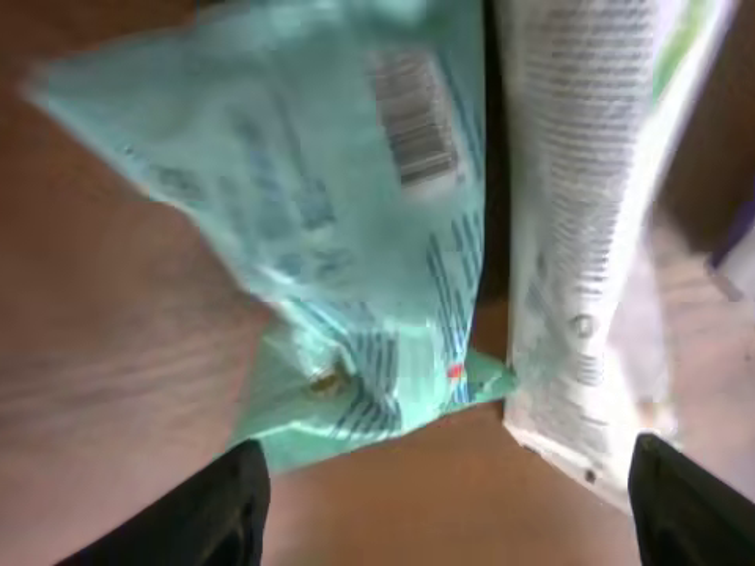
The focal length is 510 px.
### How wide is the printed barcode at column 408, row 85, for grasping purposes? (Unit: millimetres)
13mm.

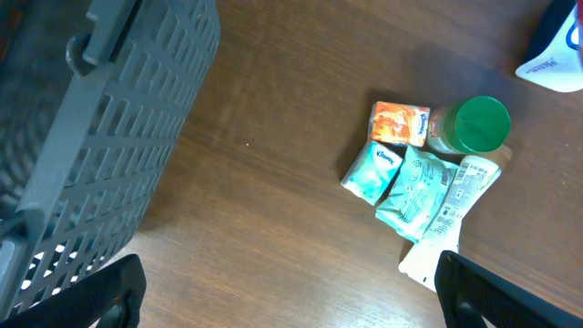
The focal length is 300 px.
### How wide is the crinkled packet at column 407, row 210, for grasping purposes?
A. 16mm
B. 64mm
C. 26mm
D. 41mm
B.

